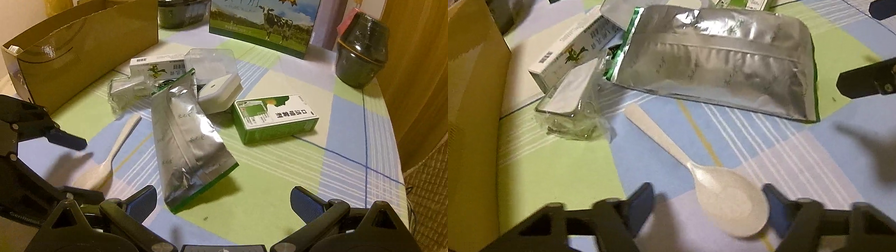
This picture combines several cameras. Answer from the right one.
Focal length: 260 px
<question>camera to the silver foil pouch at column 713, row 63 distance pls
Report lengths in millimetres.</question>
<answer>198mm.</answer>
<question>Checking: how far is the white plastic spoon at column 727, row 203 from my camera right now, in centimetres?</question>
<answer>14.7cm.</answer>
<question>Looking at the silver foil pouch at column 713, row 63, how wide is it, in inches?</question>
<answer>3.2in.</answer>
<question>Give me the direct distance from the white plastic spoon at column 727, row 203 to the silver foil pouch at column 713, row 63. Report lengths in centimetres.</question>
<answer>10.7cm.</answer>
